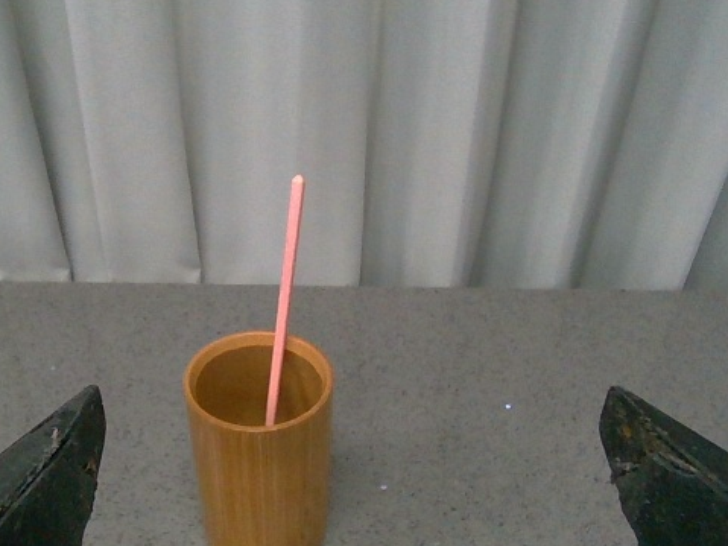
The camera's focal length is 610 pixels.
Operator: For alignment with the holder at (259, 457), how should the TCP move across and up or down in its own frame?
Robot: 0.025 m to the left, 0.173 m down.
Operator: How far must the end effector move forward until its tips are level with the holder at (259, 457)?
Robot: 0.146 m.
